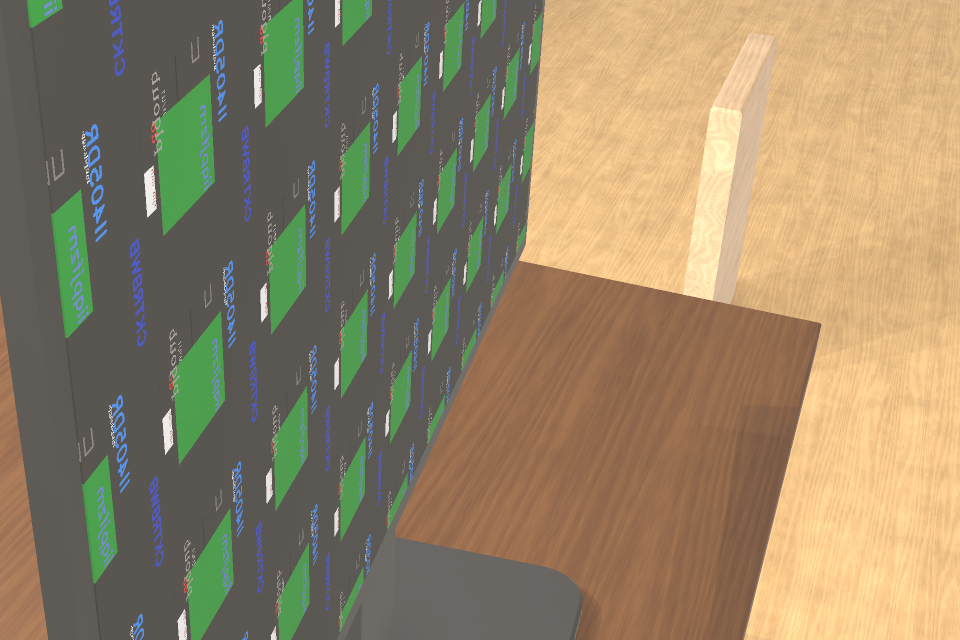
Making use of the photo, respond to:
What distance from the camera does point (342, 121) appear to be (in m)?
0.466

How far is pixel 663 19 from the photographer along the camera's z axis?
3.589 meters

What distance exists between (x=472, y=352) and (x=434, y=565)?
0.400ft

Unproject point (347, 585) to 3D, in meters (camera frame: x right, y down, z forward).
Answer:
(-0.054, 0.108, 0.581)

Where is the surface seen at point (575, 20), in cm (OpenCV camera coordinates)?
(23.7, -74.3, 354.7)

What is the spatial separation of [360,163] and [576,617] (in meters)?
0.357

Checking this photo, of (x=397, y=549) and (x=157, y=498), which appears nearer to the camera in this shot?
(x=157, y=498)

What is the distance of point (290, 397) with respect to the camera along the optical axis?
1.511 feet

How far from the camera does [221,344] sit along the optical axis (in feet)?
1.280

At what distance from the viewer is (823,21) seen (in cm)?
364.2

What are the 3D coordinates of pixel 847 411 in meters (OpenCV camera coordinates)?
(0.547, 0.136, 2.130)

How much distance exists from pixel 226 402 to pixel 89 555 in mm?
81

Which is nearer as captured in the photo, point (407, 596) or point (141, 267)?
point (141, 267)

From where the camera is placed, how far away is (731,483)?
2.918 ft

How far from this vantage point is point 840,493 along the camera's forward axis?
1958 millimetres

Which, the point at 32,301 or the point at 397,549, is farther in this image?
the point at 397,549

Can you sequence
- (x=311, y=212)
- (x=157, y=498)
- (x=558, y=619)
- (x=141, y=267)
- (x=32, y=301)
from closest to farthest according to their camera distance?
(x=32, y=301), (x=141, y=267), (x=157, y=498), (x=311, y=212), (x=558, y=619)

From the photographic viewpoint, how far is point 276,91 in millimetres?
399

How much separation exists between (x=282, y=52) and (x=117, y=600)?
6.11 inches

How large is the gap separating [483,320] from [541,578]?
14.6 cm

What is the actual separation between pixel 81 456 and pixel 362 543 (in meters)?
0.289

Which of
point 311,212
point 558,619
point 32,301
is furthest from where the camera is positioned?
point 558,619

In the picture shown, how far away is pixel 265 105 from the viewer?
1.288 feet
